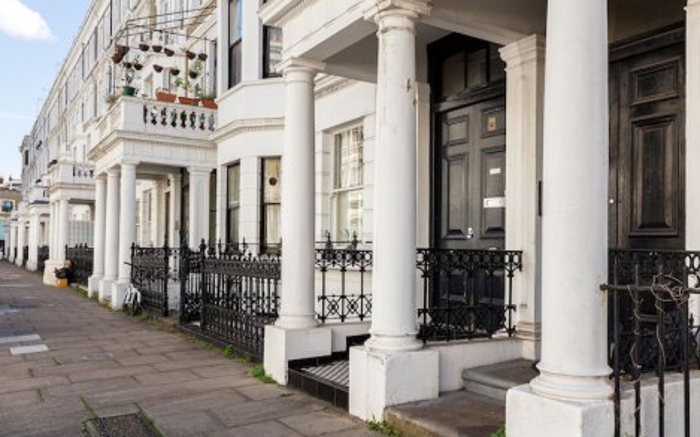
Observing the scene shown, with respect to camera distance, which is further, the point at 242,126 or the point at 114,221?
the point at 114,221

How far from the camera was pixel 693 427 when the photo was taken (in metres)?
4.14

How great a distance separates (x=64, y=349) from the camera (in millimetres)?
9484

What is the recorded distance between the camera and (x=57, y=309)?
15.3m

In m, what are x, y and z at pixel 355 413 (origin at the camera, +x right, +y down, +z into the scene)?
(0.05, 1.69, 5.49)

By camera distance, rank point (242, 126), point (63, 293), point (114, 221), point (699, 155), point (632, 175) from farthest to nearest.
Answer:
point (63, 293), point (114, 221), point (242, 126), point (632, 175), point (699, 155)

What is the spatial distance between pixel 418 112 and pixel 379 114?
2513mm

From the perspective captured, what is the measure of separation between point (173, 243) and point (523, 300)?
1357 centimetres

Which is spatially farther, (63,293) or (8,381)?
(63,293)

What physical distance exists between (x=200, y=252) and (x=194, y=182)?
5710 mm

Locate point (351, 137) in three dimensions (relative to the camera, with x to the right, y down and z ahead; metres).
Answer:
(0.02, -1.29, 9.98)

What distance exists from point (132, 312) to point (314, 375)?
8660 mm

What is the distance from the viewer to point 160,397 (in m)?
6.49

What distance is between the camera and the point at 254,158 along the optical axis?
41.4ft

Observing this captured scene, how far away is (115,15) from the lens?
25.2 metres

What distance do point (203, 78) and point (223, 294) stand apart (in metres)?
8.85

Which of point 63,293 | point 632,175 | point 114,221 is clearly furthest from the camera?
point 63,293

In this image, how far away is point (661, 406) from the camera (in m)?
3.20

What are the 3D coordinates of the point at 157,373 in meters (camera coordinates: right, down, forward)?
(-2.32, 1.86, 7.66)

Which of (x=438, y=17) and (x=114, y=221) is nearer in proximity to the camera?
(x=438, y=17)

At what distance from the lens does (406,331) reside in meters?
5.31

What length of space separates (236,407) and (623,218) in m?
3.95

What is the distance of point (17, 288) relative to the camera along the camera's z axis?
2240 cm
